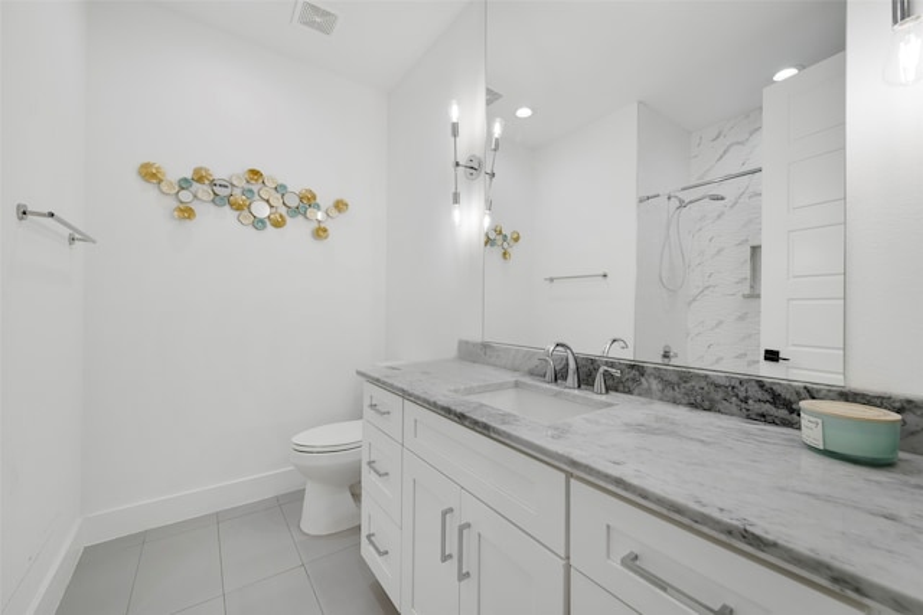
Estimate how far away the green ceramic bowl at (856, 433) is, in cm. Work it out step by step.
Edges: (800, 425), (900, 439)
Actual size ≈ 17.4 cm
Size in the image = √((900 − 800)² + (439 − 425)²) = 101 px
Focal length ≈ 360 px
Depth = focal length × actual size / size in the image = 360 × 17.4 / 101 = 62.0 cm
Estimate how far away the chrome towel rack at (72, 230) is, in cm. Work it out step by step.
Edges: (16, 205), (95, 243)
Actual size ≈ 26.8 cm
Size in the image = √((95 − 16)² + (243 − 205)²) = 88 px
Depth = focal length × actual size / size in the image = 360 × 26.8 / 88 = 109.6 cm
